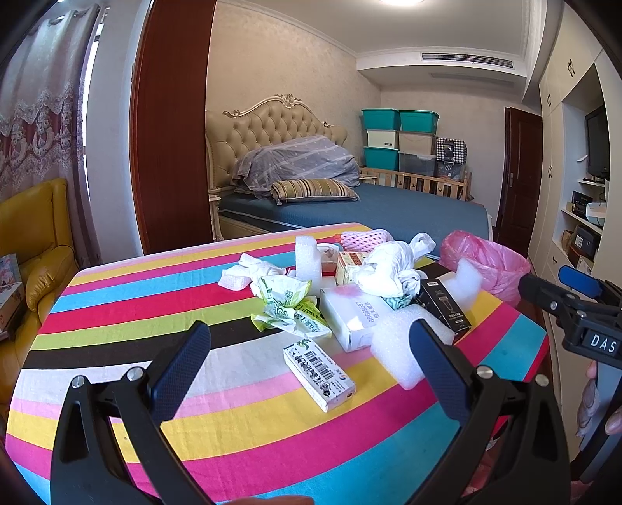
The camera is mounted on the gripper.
<question>For pixel 147,298 and pixel 483,185, whose distance to the camera is larger?</question>
<answer>Pixel 483,185.</answer>
<question>What distance separates pixel 236,212 from pixel 441,314? Roughly is fine. Don't use digits.</question>
<answer>One hundred seventy-nine centimetres.</answer>
<question>So how far away from us is pixel 438,85 in this picture? Roughly is fine. Don't use digits.</question>
<answer>Two hundred ninety-five centimetres.</answer>
